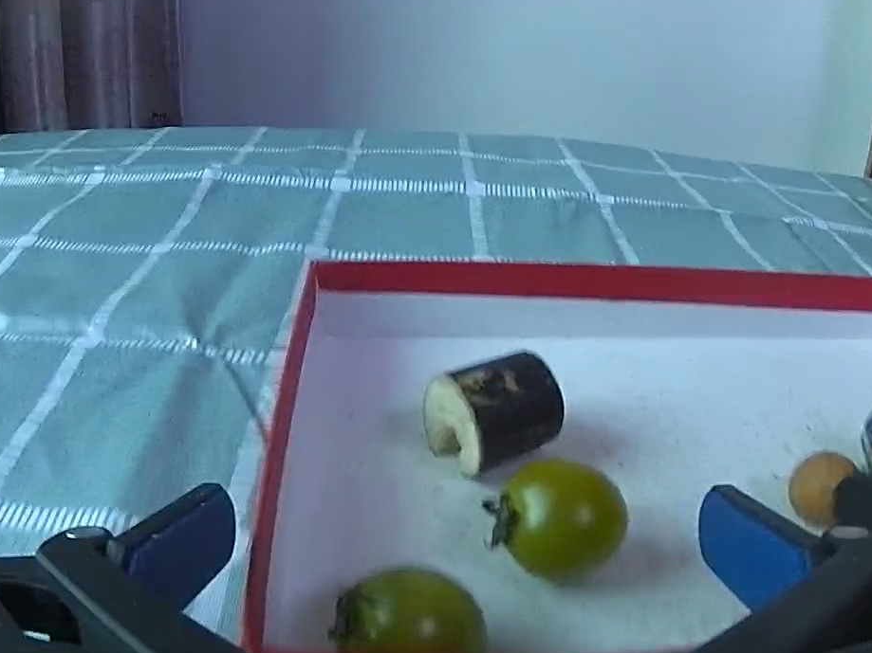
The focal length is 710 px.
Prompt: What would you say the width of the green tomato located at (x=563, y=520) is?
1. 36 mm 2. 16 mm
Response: 1

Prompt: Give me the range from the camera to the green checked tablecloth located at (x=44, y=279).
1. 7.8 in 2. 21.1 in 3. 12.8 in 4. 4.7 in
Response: 3

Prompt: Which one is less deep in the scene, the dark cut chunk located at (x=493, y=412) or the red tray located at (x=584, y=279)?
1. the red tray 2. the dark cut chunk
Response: 2

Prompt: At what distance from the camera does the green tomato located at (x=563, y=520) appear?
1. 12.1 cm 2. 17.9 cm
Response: 2

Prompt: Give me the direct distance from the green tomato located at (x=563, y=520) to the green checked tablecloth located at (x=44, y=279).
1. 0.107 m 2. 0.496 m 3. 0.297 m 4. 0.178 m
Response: 3

